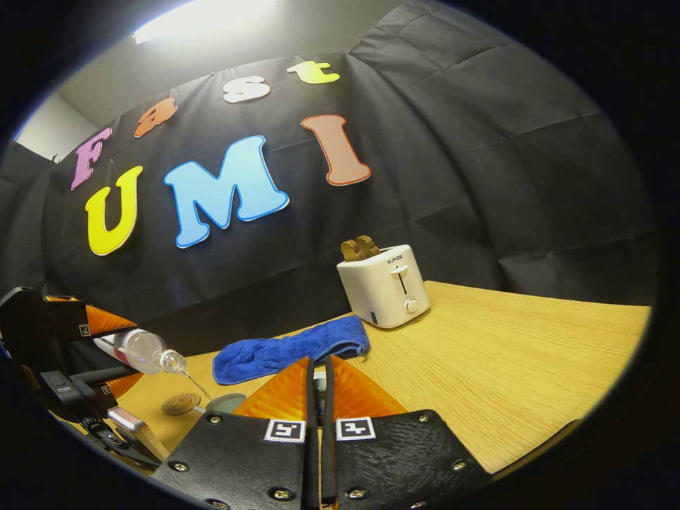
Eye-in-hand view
<question>What's the camera depth reading for the coaster at [181, 404], in cm? No need to be exact. Leave out the unit.</question>
<answer>24</answer>
<question>Which object lies further away from the lens, the surface at [450, 382] or the white toaster at [385, 285]?</question>
<answer>white toaster at [385, 285]</answer>
<question>So how far away from us is the surface at [189, 401] in this picture, in cm? No need to be exact. Leave out the unit.</question>
<answer>25</answer>
<question>The white toaster at [385, 285] is how far from the coaster at [181, 404], in cm? No need to be exact. Leave out the unit.</question>
<answer>46</answer>
<question>I want to know how far the surface at [462, 399] is from the camera. In cm, please. No need to be exact. Leave out the unit.</question>
<answer>16</answer>
